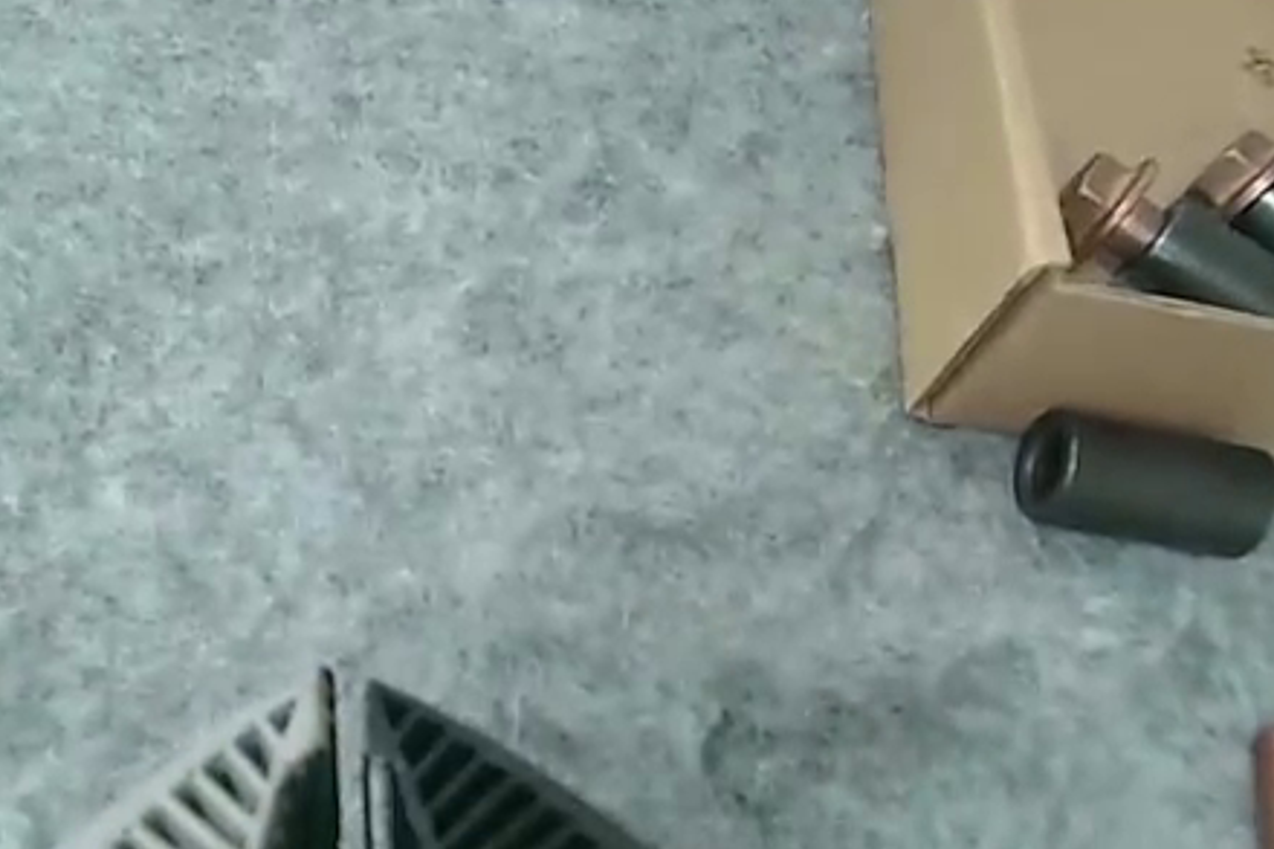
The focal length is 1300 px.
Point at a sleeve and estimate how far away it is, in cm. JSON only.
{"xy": [1145, 488], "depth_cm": 19.1}
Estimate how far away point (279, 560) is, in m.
0.18
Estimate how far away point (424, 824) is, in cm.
10.9
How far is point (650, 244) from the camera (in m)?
0.21
